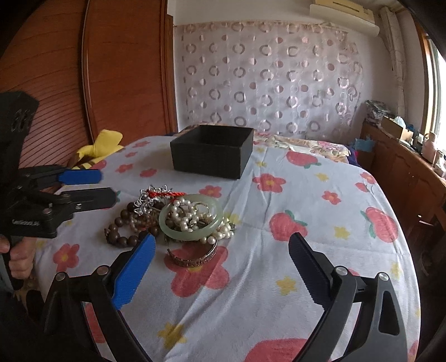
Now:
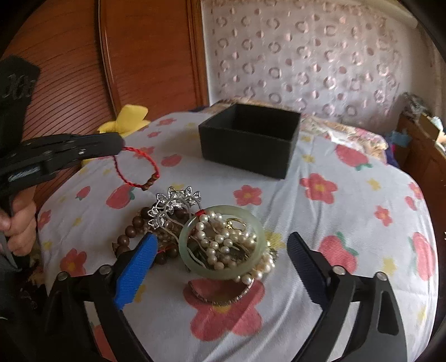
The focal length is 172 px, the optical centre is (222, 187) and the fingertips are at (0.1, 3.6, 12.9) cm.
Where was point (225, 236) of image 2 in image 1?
[193, 214]
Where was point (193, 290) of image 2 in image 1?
[171, 256]
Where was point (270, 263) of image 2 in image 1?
[228, 228]
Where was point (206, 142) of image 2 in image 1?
[176, 155]
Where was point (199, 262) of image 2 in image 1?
[174, 231]
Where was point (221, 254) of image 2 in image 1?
[191, 224]
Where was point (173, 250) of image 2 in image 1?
[155, 229]
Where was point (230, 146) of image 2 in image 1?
[195, 156]
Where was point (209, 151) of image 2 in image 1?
[179, 163]
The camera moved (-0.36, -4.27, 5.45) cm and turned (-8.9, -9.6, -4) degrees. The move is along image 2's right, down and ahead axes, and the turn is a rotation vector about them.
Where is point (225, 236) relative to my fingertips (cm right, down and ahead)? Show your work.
In image 1: (193, 214)
Lens distortion: small
Without the rotation = (193, 214) rotated by (8.9, 9.6, 4) degrees = (221, 186)
Disparity in y = 186 - 236 = -50 px
Pixels from centre = 186 - 187 = -1 px
Depth = (focal length * move down - pixels from centre * move ahead) / disparity = (172 * (-4.27) - (-1) * 5.45) / (-50) = (-734.44 - (-5.45)) / (-50) = -728.99 / (-50) = 14.6 cm
Right of the camera = (x - centre x) * depth / focal length = (225 - 222) * 14.6 / 172 = 0.3 cm
Down from the camera = (y - centre y) * depth / focal length = (236 - 187) * 14.6 / 172 = 4.2 cm
Offset = (right, down, depth) - fingertips = (0.3, 4.2, 14.6) - (0.1, 3.6, 12.9) = (0.2, 0.6, 1.7) cm
Between the fingers? maybe
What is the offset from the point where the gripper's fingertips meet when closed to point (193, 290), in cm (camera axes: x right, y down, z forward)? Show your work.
In image 1: (171, 256)
Lens distortion: too large to triangulate
Estimated depth: about 11.7 cm
Right of the camera: about -2.3 cm
Down from the camera: about 8.1 cm
Offset = (right, down, depth) - fingertips = (-2.3, 8.1, 11.7) - (0.1, 3.6, 12.9) = (-2.4, 4.5, -1.2) cm
Between the fingers? no
